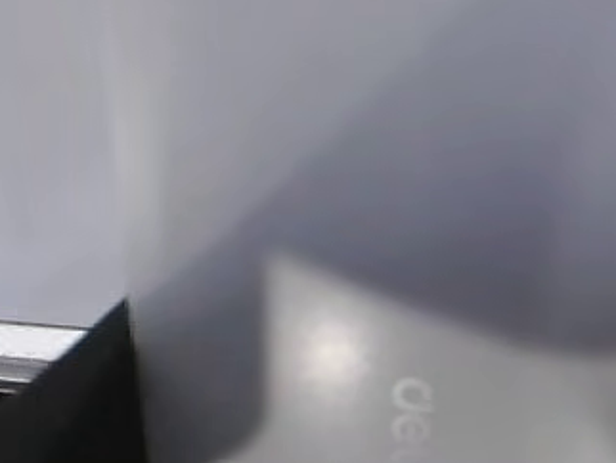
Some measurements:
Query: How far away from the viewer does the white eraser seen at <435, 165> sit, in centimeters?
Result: 9.1cm or so.
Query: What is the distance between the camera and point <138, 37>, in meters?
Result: It's about 0.090m away.
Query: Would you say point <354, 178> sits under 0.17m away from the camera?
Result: yes
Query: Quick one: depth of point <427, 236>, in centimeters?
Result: Close to 9.4cm.
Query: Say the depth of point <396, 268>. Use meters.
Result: Around 0.096m.
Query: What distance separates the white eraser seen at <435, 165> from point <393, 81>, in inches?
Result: Looks like 0.4in.
